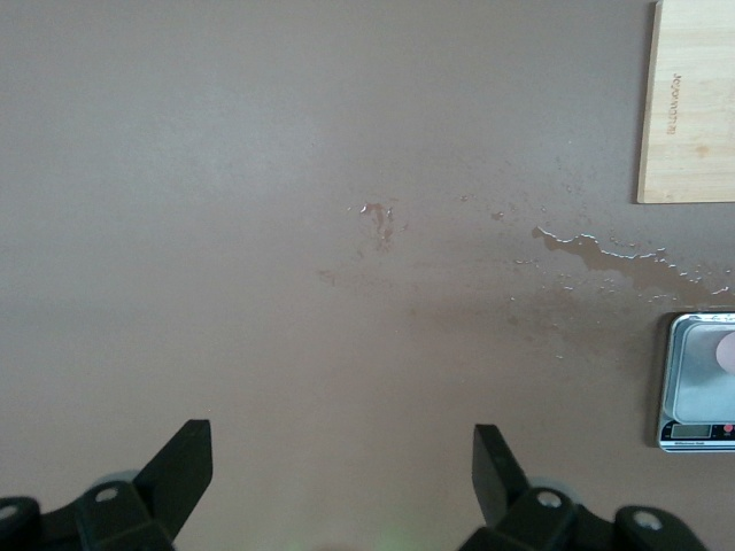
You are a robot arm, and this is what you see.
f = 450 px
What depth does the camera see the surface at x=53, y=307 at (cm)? I'd estimate 60.8 centimetres.
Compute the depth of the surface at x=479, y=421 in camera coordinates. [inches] Roughly 25.1 inches.
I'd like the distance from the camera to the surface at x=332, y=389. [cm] I'd say 63.0 centimetres.
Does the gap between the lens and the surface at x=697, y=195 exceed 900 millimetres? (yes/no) no
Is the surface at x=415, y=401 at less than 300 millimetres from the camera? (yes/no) no
